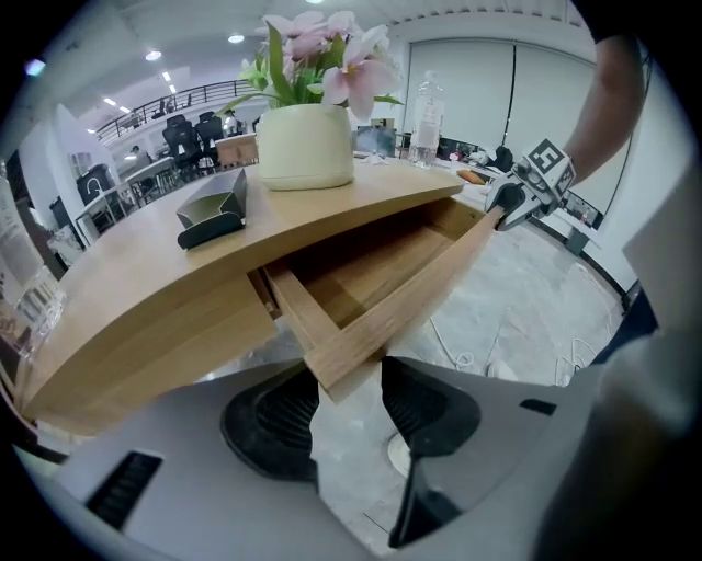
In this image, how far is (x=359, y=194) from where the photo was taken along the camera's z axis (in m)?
0.142

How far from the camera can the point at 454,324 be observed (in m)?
0.561

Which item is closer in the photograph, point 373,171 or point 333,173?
point 333,173

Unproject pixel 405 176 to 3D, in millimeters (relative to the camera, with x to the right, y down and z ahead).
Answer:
(86, -156, 221)

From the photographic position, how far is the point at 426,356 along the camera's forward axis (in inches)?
19.12

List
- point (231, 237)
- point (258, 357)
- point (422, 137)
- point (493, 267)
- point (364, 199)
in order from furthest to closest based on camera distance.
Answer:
point (493, 267)
point (258, 357)
point (422, 137)
point (364, 199)
point (231, 237)

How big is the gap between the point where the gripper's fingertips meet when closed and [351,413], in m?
0.405

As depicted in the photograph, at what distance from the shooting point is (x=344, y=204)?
12.1cm

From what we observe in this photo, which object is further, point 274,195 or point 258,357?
point 258,357

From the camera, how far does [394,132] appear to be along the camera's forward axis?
230.2cm

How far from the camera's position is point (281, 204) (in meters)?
0.123

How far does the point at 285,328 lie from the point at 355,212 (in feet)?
1.886

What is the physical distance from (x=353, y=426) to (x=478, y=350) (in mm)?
494

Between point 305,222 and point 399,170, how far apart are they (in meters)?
0.268

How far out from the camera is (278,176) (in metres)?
0.134

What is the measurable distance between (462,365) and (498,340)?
0.226 m

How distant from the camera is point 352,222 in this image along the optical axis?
0.123m

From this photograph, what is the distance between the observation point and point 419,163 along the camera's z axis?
330 millimetres

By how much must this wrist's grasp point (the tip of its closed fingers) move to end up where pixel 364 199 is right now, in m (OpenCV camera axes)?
(0.005, -0.120, 0.021)

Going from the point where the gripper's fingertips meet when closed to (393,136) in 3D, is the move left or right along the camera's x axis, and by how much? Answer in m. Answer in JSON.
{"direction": "right", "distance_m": 0.777}

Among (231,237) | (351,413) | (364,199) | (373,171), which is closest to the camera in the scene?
(231,237)

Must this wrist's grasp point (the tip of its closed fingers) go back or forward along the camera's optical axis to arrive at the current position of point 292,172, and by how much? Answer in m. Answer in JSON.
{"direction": "forward", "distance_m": 0.022}

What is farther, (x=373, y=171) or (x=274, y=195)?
(x=373, y=171)

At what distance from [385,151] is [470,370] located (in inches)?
129.73

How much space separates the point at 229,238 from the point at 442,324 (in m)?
0.670

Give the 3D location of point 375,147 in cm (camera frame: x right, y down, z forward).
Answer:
(45.4, -223.8, 235.2)

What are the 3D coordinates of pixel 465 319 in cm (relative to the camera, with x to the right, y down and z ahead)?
(47.0, 16.4, 57.6)
